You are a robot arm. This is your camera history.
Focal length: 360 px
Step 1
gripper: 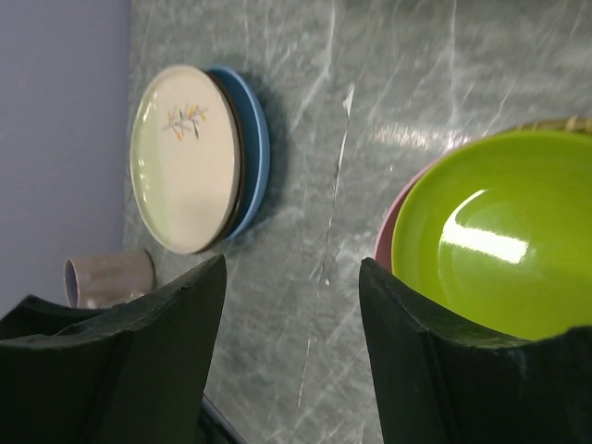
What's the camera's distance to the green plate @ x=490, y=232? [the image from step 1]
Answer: 21.0 cm
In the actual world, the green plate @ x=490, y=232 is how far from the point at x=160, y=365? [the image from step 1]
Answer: 19.2 cm
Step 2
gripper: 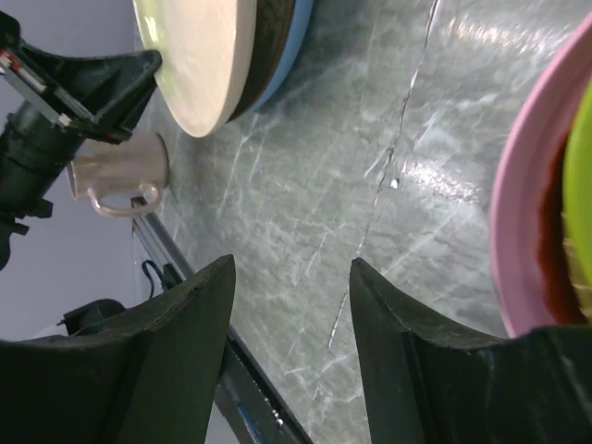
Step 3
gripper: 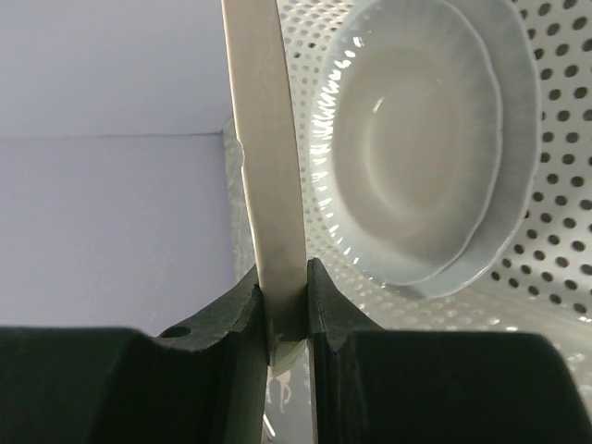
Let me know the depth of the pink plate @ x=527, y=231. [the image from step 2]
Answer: 13.4 cm
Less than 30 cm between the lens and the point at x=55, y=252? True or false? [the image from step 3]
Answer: false
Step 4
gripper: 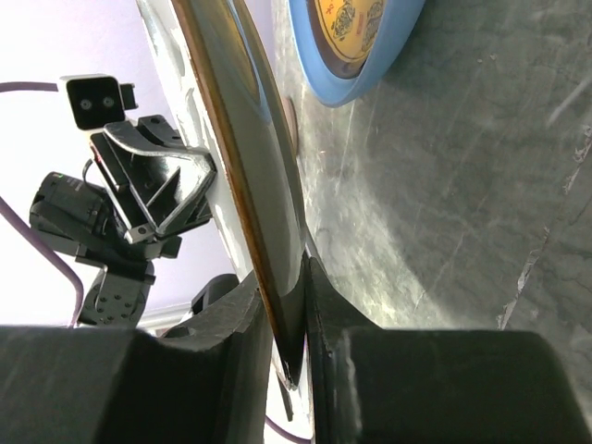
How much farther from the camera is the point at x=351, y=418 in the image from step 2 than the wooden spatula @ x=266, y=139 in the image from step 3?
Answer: 18.1 cm
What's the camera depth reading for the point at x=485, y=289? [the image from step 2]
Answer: 17.5 cm
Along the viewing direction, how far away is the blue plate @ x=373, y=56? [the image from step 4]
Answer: 14.1 cm
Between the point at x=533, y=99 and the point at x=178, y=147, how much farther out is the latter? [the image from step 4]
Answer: 15.8 cm
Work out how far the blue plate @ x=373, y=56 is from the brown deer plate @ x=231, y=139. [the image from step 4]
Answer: 9.5 cm
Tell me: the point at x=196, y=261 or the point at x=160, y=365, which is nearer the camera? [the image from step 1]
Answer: the point at x=160, y=365
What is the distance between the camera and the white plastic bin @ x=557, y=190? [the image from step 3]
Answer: 18.9 cm
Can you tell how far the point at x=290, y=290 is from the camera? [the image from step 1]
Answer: 37.4 cm
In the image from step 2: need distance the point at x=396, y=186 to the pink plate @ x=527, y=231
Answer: 8.3 cm
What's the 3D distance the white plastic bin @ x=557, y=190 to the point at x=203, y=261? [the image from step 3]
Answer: 71.0 cm
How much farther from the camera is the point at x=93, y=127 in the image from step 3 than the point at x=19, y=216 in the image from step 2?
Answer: 31.8 cm
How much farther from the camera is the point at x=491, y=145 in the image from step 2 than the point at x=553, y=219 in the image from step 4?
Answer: 5.8 cm
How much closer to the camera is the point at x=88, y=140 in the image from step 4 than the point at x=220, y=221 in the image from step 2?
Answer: 10.0 cm
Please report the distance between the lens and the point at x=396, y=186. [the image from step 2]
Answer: 20.7 cm
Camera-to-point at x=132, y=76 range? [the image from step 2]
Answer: 32.0 cm
